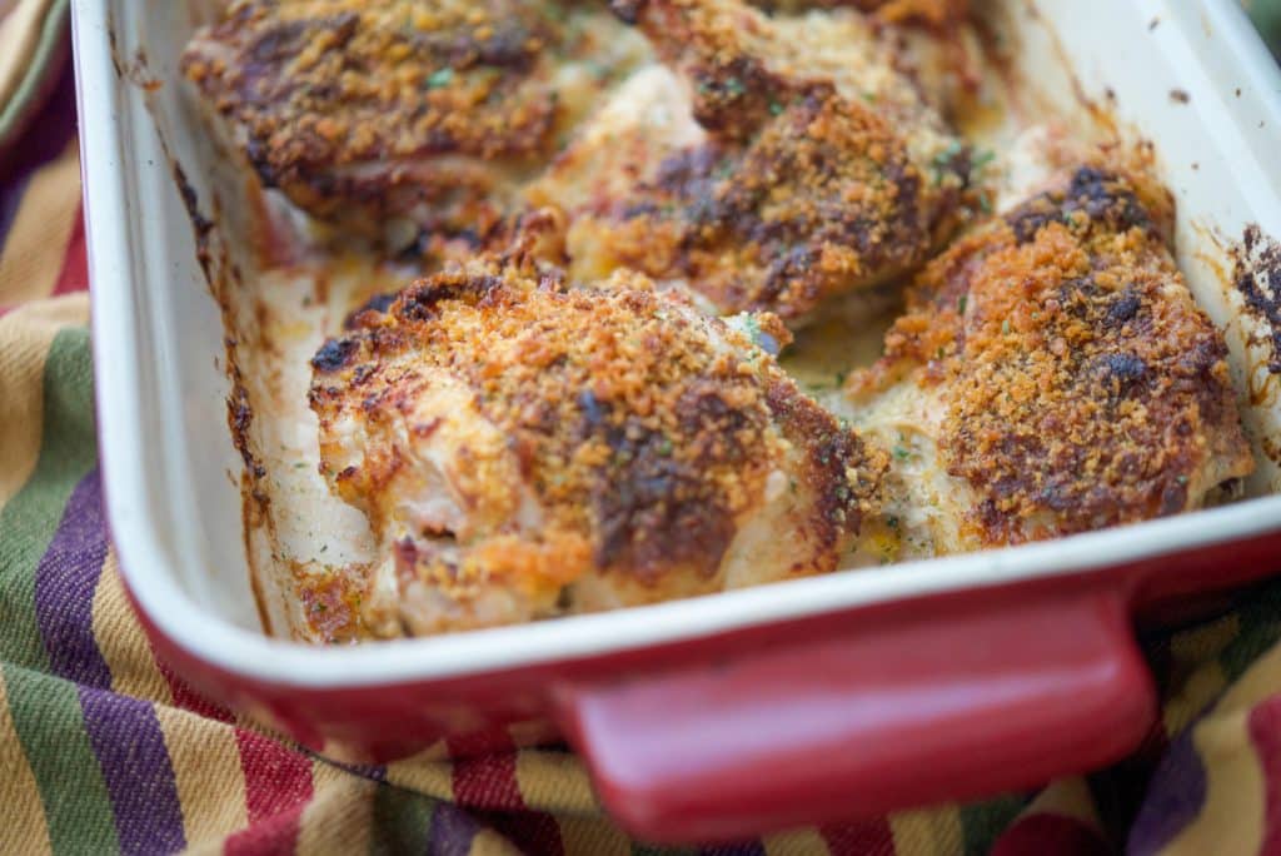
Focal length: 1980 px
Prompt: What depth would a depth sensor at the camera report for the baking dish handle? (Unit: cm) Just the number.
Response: 33.2

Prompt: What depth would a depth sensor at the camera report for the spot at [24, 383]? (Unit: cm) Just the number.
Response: 46.8

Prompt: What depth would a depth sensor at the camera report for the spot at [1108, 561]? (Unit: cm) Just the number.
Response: 33.9

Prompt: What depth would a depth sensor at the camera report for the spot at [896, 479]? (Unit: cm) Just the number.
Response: 43.0

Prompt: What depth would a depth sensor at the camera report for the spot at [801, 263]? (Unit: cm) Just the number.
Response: 45.5

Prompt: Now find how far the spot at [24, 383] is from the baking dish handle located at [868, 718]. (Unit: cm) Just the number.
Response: 23.7

